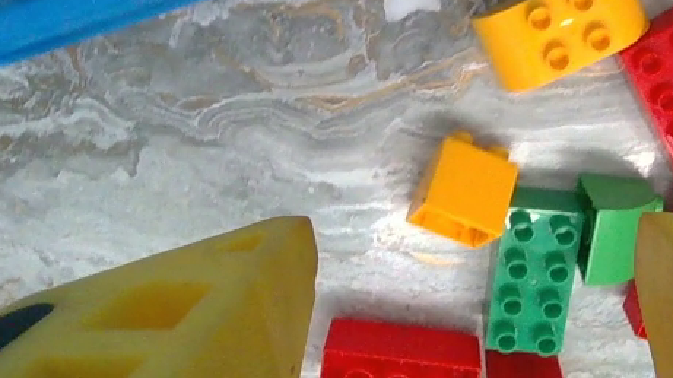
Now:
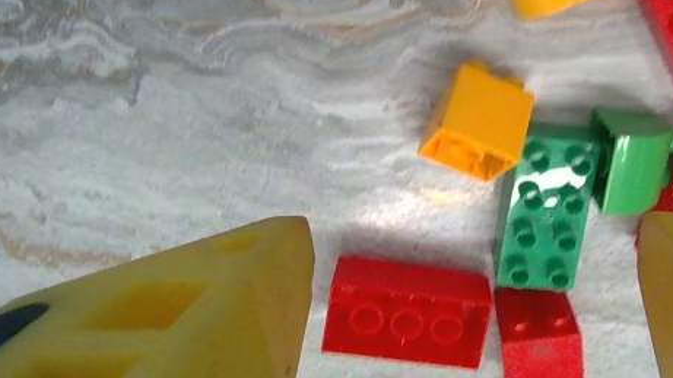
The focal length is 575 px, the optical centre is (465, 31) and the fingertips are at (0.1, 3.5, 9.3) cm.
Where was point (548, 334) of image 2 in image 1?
out of view
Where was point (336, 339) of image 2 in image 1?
out of view
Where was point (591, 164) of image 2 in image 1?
[575, 233]
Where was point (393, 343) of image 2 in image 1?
out of view
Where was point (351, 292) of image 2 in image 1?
[343, 356]
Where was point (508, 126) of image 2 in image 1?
[493, 195]
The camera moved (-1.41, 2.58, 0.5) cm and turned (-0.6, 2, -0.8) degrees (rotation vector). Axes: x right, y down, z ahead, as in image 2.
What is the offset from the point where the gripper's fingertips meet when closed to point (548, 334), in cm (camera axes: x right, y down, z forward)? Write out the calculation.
Same point in image 1: out of view, so can't triangulate
Estimated depth ≈ 22.0 cm
Right of the camera = (x - centre x) × depth / focal length = (548 - 465) × 22.0 / 575 = 3.2 cm
Down from the camera = (y - centre y) × depth / focal length = (334 - 31) × 22.0 / 575 = 11.6 cm
From the fingertips = (right, down, depth) - fingertips = (3.2, 11.6, 22.0) - (0.1, 3.5, 9.3) = (3.1, 8.1, 12.7) cm
Between the fingers? no
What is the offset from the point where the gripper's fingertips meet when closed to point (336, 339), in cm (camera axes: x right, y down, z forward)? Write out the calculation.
Same point in image 1: out of view, so can't triangulate
Estimated depth ≈ 22.5 cm
Right of the camera ≈ -5.1 cm
Down from the camera ≈ 12.2 cm
From the fingertips = (right, down, depth) - fingertips = (-5.1, 12.2, 22.5) - (0.1, 3.5, 9.3) = (-5.2, 8.7, 13.2) cm
Between the fingers? no
